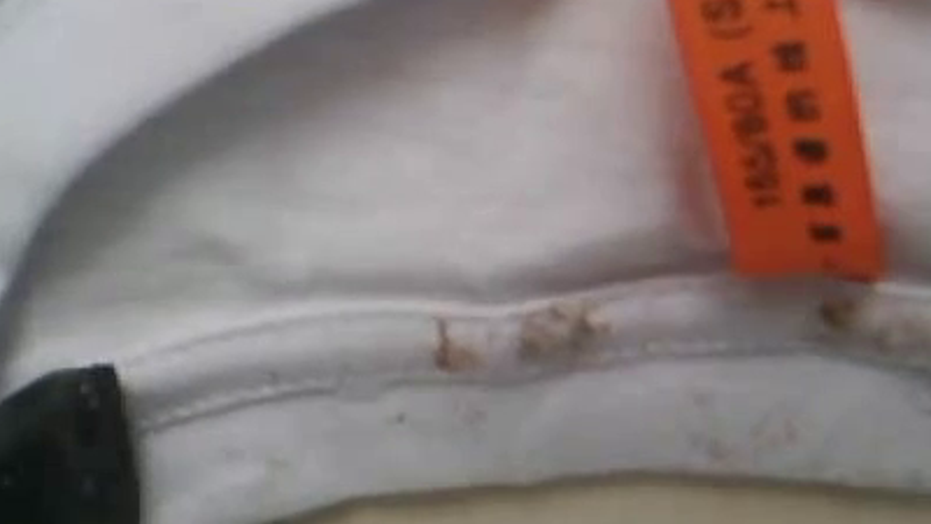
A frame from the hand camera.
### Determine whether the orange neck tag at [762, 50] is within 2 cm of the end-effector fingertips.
no

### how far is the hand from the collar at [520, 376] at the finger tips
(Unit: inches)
0.5

